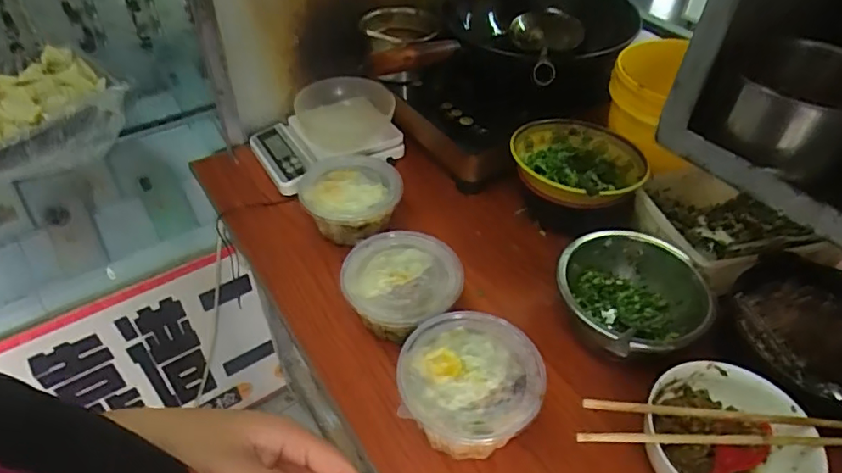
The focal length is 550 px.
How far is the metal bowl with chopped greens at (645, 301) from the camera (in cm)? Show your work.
Edge pixels: (559, 293), (712, 293)
Physical span ≈ 18.4 cm
Apparent span = 712 - 559 = 153 px
Distance from the camera = focal length * physical span / apparent span = 550 * 18.4 / 153 = 66.1 cm
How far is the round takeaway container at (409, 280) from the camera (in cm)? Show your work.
Edge pixels: (356, 313), (452, 249)
Physical span ≈ 14.3 cm
Apparent span = sqrt((452 - 356)^2 + (313 - 249)^2) = 115 px
Distance from the camera = focal length * physical span / apparent span = 550 * 14.3 / 115 = 68.4 cm
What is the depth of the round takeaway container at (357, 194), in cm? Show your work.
Edge pixels: (297, 194), (403, 194)
Physical span ≈ 15.2 cm
Apparent span = 403 - 297 = 106 px
Distance from the camera = focal length * physical span / apparent span = 550 * 15.2 / 106 = 78.9 cm
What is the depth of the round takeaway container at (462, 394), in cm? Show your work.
Edge pixels: (396, 382), (547, 382)
Physical span ≈ 15.6 cm
Apparent span = 547 - 396 = 151 px
Distance from the camera = focal length * physical span / apparent span = 550 * 15.6 / 151 = 56.8 cm
